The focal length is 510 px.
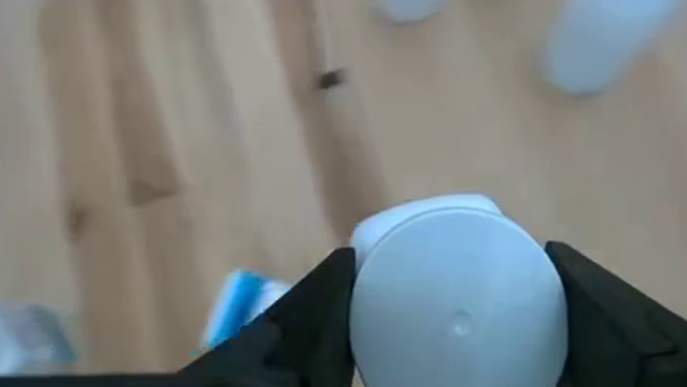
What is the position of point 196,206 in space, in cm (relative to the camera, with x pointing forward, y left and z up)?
(37.4, 10.2, -0.9)

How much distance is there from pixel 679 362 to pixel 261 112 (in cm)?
35.8

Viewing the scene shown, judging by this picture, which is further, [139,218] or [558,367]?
[139,218]

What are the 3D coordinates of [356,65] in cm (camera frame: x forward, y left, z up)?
(39.8, -1.1, 9.9)

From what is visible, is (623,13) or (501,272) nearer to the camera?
(501,272)

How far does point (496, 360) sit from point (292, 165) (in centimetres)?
30.5

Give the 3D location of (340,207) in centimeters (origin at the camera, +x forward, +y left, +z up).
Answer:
(36.7, 0.1, -1.0)

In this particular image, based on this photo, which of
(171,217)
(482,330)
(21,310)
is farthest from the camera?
(171,217)

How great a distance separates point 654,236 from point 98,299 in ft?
1.266

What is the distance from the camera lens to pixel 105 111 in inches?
15.78

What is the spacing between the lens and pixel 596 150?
1.199 feet

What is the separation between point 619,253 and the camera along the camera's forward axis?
34.3cm

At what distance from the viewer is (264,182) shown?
1.232 ft

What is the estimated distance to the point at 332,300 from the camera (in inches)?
3.27

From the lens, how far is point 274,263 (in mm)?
358

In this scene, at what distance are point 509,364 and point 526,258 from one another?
0.018 metres

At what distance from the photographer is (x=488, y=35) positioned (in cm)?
39.9

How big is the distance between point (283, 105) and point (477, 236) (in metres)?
0.322

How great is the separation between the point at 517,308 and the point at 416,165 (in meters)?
0.292

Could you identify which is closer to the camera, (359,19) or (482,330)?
(482,330)

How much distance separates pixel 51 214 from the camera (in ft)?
1.246

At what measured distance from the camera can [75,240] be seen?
373mm

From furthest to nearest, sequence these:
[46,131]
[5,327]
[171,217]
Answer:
[46,131] > [171,217] > [5,327]
